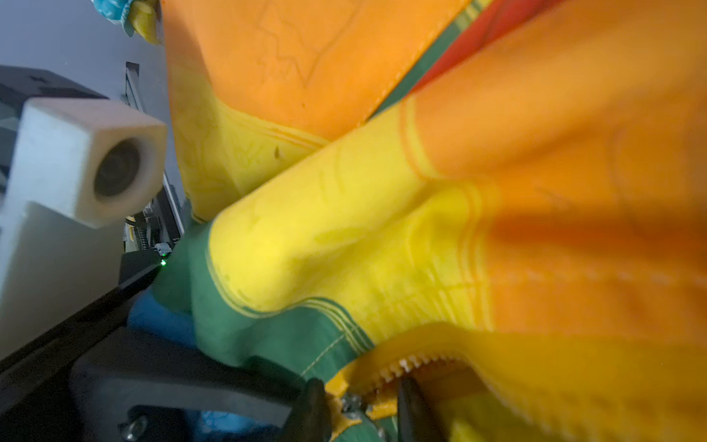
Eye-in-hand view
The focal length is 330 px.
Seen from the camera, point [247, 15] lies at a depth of 0.090 metres.
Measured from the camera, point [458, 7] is 0.058 metres away.
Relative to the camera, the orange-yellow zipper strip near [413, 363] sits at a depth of 0.082 metres.
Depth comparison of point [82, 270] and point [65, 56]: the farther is point [65, 56].
